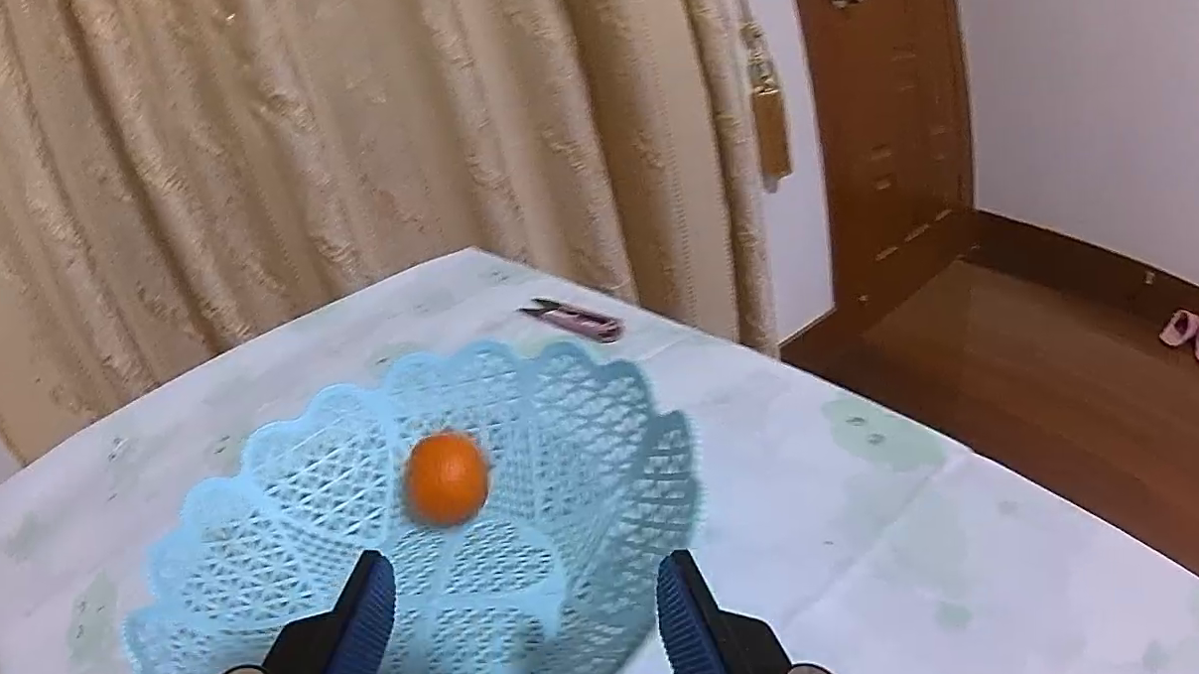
Find the depth of the orange located at [447, 467]. Answer: About 24.8 cm.
Find the depth of the light blue lattice basket located at [524, 606]. Answer: About 21.5 cm.
2 cm wide hole, the orange located at [447, 467] pass or not
Yes or no? Answer: No.
